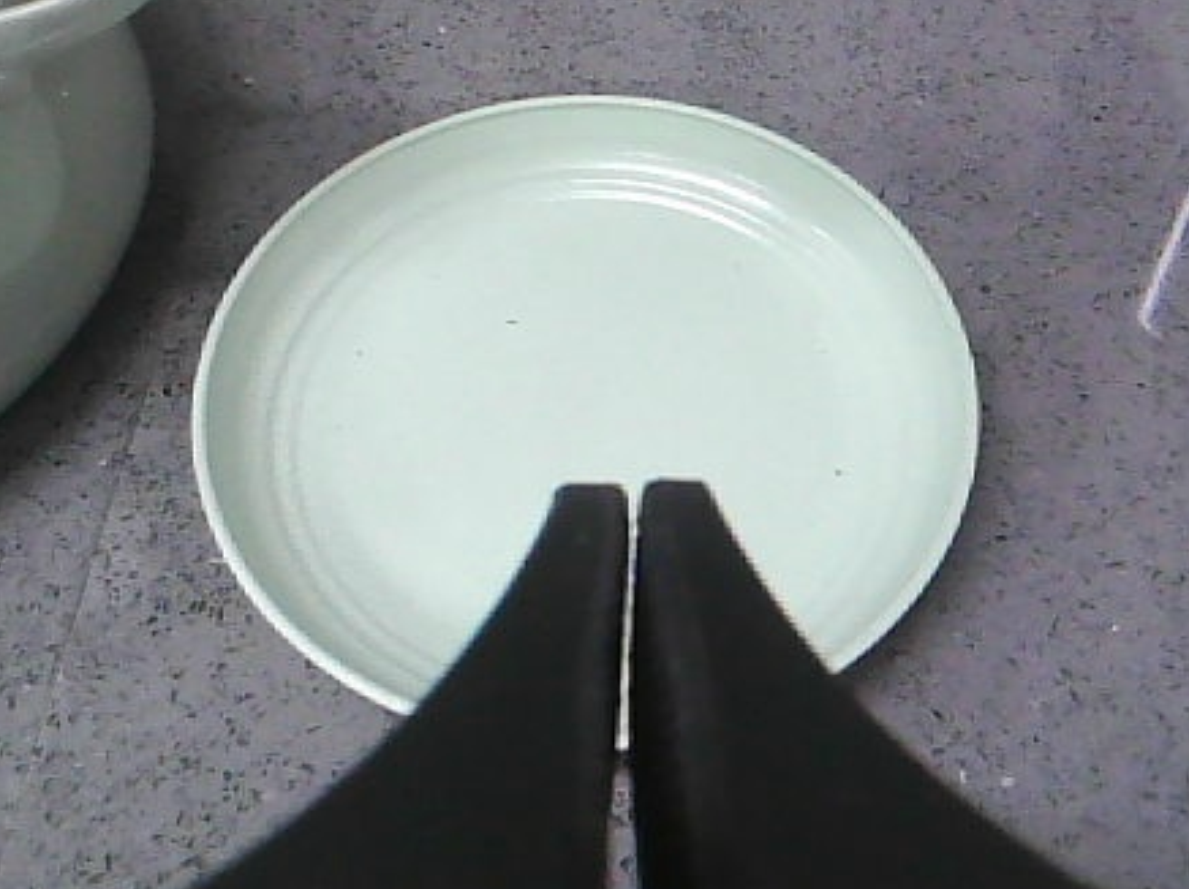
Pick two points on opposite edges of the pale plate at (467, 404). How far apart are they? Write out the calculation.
Real size ≈ 19.5 cm
Edge pixels: (195, 432), (970, 355)
Size in pixels = √((970 - 195)² + (432 - 355)²) = 779 px
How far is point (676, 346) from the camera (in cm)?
37.5
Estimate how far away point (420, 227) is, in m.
0.39
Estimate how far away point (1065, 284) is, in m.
0.40
